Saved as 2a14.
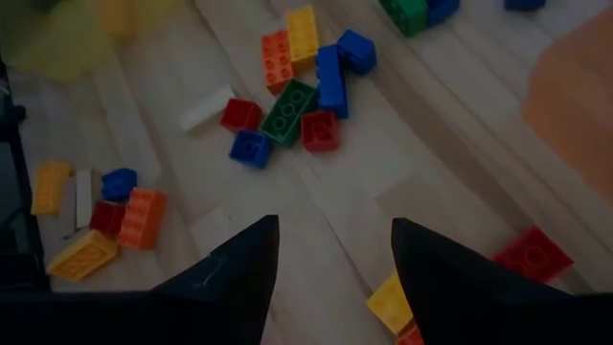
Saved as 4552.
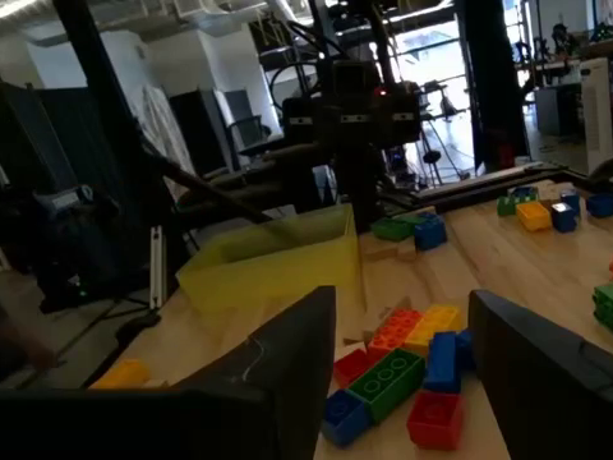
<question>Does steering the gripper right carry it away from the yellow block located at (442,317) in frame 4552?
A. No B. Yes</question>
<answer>A</answer>
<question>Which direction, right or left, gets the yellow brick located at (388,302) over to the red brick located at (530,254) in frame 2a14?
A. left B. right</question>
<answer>B</answer>
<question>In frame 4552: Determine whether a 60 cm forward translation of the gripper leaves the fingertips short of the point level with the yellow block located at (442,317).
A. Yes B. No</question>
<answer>B</answer>
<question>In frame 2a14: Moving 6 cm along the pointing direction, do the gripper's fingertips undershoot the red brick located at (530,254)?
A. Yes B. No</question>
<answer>A</answer>
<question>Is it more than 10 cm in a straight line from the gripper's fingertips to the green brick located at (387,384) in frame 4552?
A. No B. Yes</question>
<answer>B</answer>
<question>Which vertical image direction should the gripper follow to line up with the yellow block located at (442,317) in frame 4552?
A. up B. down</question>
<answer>B</answer>
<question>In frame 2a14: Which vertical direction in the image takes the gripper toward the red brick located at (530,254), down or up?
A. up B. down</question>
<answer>B</answer>
